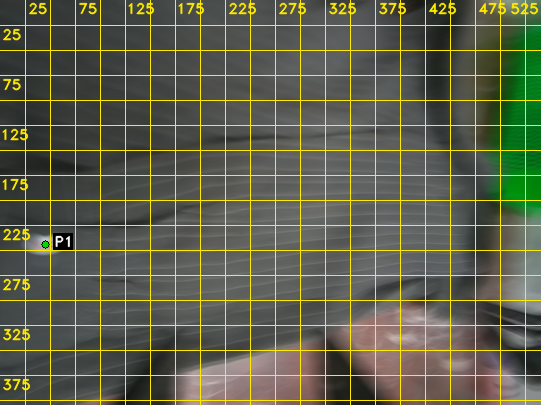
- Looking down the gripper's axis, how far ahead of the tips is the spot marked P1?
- 6.3 cm forward.
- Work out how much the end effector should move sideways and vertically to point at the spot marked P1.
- 12.6 cm left and 0.4 cm up, roughly.
